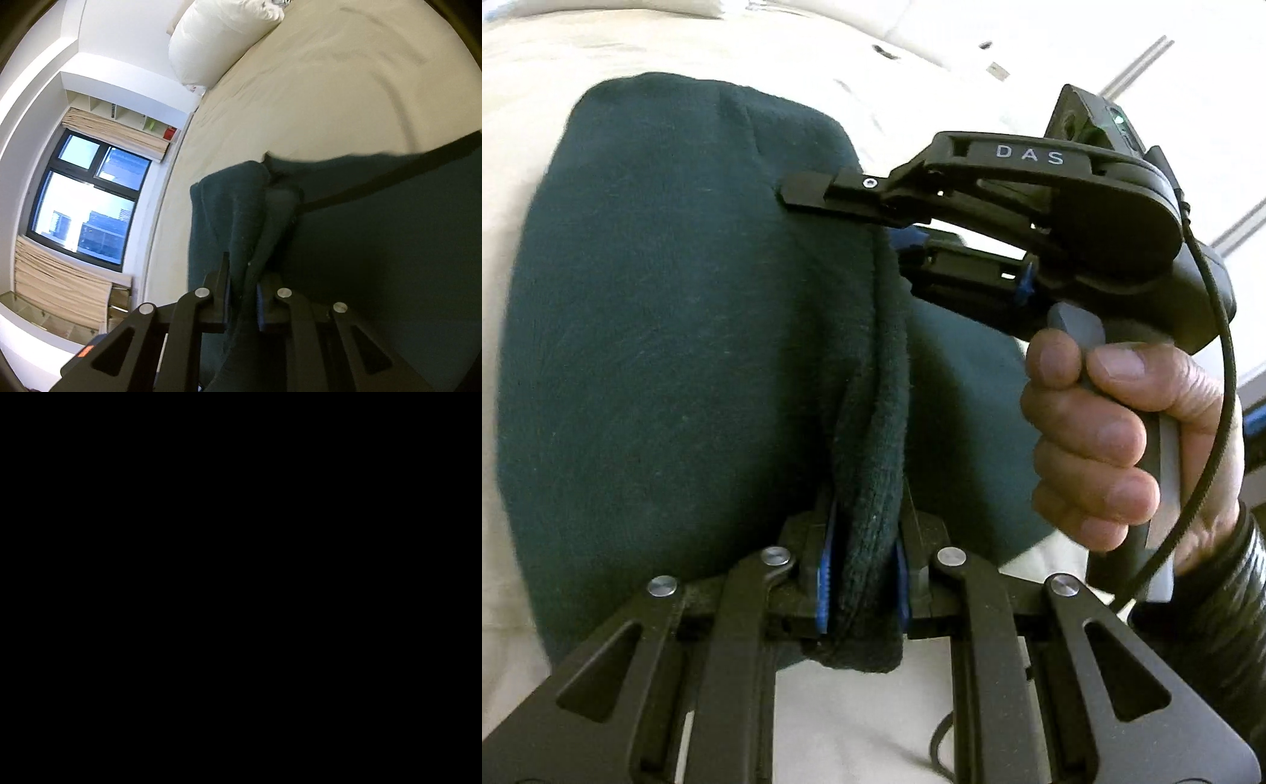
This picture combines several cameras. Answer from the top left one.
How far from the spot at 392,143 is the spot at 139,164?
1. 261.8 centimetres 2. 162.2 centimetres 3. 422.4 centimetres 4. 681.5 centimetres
1
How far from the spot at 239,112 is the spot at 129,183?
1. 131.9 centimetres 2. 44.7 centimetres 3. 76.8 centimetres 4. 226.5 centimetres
4
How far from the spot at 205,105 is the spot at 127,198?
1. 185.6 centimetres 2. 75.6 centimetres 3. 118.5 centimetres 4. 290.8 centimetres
1
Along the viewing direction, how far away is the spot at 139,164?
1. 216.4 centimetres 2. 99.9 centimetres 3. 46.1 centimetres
1
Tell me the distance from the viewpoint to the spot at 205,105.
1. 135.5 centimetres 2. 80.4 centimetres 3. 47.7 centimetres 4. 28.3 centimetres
2
